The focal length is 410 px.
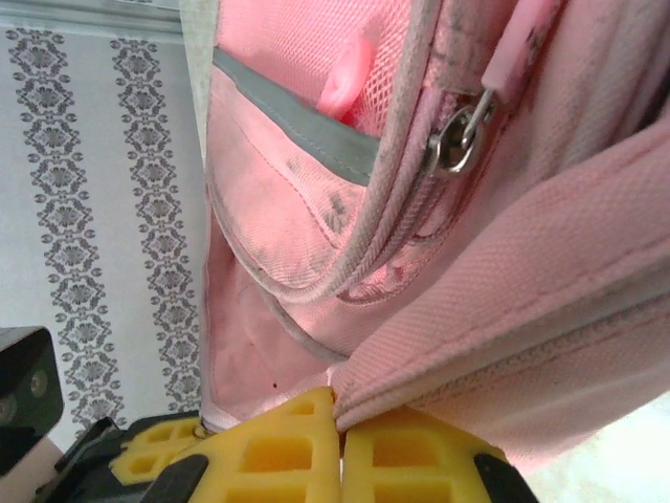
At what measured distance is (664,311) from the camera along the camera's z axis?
0.065 m

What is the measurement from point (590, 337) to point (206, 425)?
16.4 cm

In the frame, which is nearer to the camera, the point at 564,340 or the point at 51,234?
the point at 564,340

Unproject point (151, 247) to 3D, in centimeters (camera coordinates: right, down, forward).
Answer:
(-30.1, -1.3, 67.1)

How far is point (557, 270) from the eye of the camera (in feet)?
0.199

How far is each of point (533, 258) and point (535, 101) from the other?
0.056 metres

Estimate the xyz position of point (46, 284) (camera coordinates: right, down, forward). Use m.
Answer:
(-0.425, 0.042, 0.601)

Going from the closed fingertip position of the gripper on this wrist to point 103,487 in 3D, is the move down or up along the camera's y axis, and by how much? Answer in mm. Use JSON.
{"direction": "down", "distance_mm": 51}

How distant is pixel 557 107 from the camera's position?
0.095m

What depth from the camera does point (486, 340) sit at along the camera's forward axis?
64 millimetres

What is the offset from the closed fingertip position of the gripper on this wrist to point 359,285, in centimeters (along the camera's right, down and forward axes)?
(0.8, -2.5, 5.1)

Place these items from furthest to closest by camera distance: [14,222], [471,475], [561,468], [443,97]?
[14,222]
[561,468]
[443,97]
[471,475]

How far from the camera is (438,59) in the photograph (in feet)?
0.309

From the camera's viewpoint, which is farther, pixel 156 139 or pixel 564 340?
pixel 156 139

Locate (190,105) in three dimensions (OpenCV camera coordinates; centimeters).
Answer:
(-25.2, -26.1, 71.0)

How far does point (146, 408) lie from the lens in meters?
0.654

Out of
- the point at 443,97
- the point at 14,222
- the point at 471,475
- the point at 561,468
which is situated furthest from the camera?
the point at 14,222

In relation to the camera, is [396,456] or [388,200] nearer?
[396,456]

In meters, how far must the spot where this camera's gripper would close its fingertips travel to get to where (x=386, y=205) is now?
0.055

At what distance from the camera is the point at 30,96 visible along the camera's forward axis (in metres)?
0.602

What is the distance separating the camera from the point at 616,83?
3.44 inches

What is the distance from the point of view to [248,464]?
6.6cm

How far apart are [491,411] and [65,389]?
2.278 feet

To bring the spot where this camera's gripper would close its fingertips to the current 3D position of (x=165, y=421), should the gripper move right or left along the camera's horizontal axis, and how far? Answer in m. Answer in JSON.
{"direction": "left", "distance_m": 0.078}

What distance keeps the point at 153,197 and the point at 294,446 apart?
684mm

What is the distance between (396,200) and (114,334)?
0.654 meters
